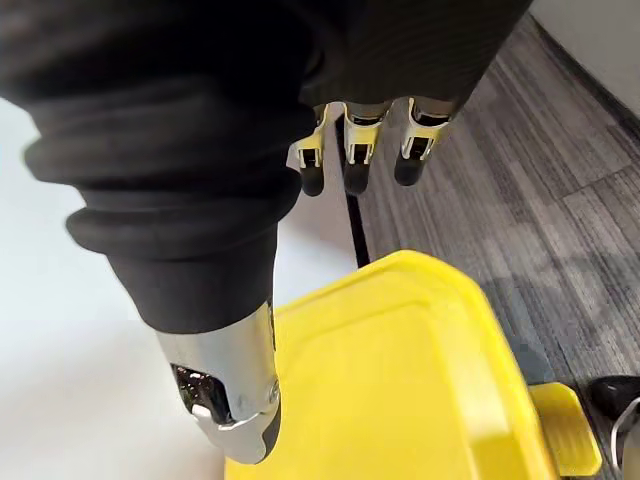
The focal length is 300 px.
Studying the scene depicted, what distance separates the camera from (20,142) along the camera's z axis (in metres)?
0.386

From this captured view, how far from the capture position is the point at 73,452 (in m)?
0.289

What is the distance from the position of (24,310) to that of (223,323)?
385mm

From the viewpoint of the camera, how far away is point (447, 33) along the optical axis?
5.5cm

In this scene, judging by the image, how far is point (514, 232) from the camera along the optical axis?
0.592 m

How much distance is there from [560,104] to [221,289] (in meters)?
0.798

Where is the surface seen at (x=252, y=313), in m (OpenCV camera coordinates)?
(-0.012, 0.013, 0.064)

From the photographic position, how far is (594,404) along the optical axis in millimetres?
445

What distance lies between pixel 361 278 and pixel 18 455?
35.0 cm

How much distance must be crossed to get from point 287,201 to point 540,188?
2.273 feet

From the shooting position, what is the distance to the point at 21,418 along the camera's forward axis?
0.276 meters

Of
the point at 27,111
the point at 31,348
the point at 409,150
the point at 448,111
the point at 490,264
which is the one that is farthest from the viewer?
the point at 490,264

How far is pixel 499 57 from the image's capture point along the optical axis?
2.353 ft

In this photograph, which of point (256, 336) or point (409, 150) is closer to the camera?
point (256, 336)

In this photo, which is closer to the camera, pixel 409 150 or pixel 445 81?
pixel 445 81

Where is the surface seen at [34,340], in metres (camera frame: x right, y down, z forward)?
(-0.286, 0.092, 0.310)

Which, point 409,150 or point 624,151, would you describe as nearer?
point 409,150

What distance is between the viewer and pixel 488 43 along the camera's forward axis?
0.202 feet

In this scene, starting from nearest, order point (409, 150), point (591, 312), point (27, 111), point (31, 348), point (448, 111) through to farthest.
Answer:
point (27, 111) < point (448, 111) < point (409, 150) < point (31, 348) < point (591, 312)

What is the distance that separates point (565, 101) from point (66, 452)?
93.4cm

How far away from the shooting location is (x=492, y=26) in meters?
0.056

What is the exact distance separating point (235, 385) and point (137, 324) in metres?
0.376

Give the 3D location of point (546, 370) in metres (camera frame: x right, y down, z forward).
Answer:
(0.388, 0.197, 0.498)
